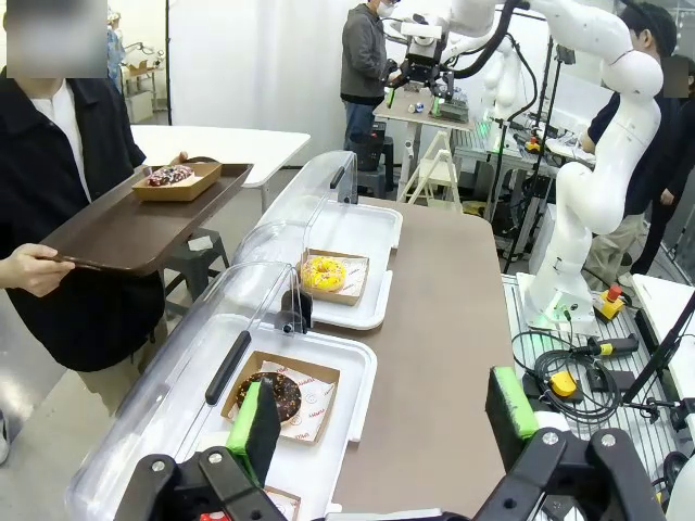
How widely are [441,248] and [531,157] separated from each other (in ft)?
5.581

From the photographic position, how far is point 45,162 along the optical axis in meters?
0.439

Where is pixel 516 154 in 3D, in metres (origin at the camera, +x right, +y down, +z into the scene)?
(1.056, -0.691, 2.223)

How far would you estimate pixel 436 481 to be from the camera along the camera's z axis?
0.473 meters

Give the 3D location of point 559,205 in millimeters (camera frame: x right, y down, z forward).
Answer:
(540, -152, 887)

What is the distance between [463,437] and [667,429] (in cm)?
60.7

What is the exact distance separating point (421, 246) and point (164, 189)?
60.6 cm

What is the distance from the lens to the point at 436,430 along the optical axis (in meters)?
0.541

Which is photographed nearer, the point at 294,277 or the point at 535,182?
the point at 294,277

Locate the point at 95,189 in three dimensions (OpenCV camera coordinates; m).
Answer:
(-0.423, -0.129, 0.561)

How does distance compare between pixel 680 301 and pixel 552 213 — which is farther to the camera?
pixel 552 213

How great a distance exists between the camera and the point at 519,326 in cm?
94.6

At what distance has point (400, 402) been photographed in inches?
22.87

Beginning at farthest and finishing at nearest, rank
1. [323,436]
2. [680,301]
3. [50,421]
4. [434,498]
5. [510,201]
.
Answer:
[510,201] → [50,421] → [680,301] → [323,436] → [434,498]

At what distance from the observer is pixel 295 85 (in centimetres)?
290.1

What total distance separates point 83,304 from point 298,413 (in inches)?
16.33

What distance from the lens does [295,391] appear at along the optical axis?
0.553 metres

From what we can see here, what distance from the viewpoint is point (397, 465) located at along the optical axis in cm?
49.5

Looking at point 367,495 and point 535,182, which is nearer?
point 367,495

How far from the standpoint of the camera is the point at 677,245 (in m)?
2.715

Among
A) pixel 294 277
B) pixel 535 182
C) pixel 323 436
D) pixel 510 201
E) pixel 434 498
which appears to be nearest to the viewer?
pixel 434 498

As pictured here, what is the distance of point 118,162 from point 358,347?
21.05 inches

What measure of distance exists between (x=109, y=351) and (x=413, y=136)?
204.0cm
